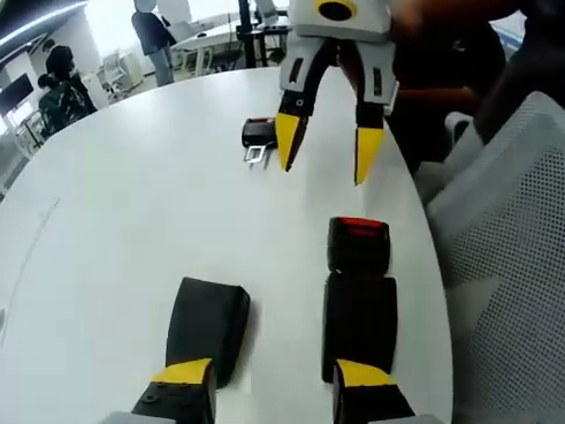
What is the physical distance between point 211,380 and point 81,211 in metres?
0.328

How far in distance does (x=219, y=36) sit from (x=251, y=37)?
3.624 ft

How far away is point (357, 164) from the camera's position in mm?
190

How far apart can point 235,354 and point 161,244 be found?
0.437ft

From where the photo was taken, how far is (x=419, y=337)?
153 millimetres

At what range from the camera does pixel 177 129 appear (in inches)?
14.11

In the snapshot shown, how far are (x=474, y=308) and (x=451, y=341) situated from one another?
3.9 centimetres

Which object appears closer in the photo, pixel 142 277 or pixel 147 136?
pixel 142 277

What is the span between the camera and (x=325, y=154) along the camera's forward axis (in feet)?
0.943

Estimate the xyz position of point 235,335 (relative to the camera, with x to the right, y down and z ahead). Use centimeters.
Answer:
(-3.1, 8.3, 14.6)

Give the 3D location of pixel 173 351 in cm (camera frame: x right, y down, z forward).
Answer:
(-7.4, 9.3, 13.2)

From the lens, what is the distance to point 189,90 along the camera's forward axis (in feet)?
1.566

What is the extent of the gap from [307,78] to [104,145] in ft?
1.349

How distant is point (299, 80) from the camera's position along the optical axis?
190 millimetres

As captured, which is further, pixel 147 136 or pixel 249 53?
pixel 249 53

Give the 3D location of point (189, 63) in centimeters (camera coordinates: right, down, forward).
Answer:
(-75.2, -127.5, 167.9)

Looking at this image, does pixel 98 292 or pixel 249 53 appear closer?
pixel 98 292

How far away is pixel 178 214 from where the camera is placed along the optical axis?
24.2 cm

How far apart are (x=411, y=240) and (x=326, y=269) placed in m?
0.090

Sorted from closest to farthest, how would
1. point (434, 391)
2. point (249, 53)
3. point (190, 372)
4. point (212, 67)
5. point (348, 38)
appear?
point (190, 372) < point (434, 391) < point (348, 38) < point (249, 53) < point (212, 67)

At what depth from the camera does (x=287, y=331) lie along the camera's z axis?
166mm

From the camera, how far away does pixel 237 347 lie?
0.487ft

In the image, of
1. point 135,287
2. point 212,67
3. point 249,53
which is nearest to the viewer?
point 135,287
